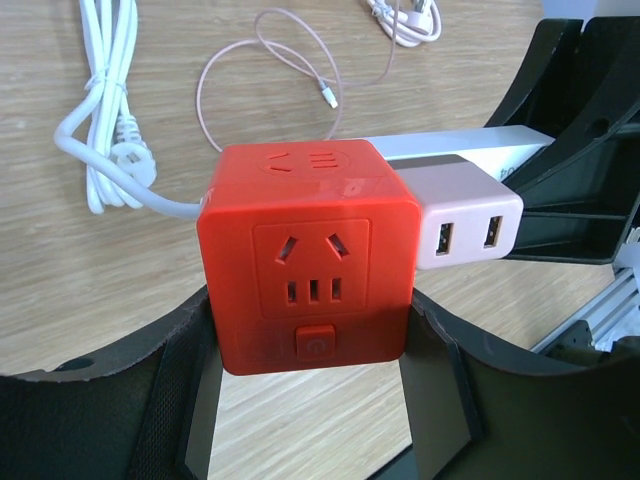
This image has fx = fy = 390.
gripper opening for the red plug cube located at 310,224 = 5.8 centimeters
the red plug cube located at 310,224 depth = 10.1 centimeters
